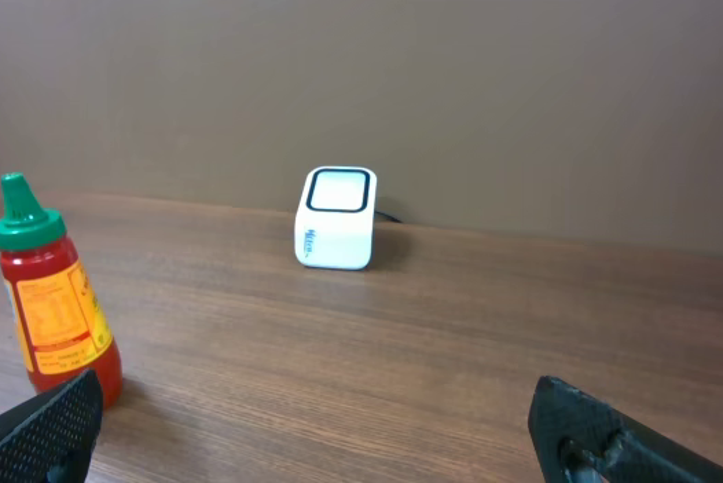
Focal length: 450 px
Which way to the round green lid from the tool tip, left or right?
Answer:
left
From the fingertips, how far forward (along the gripper axis) is the round green lid, in m?
Answer:
0.179
